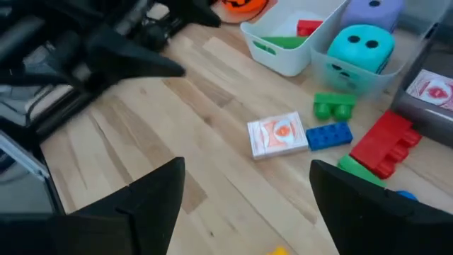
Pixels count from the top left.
- Using the green brick near (333, 106) as the anchor, which vertical direction in the image is the teal die near (363, 46)? Answer up or down. Return JSON.
- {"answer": "up"}
- hand right of the red brick near (383, 144)? Return JSON.
- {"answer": false}
- Are the parallel jaws to the left of the teal die near (363, 46)? Return JSON.
- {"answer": true}
- Is the gripper to the left or right of the green brick near (333, 106) in the image? Return JSON.
- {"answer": "left"}
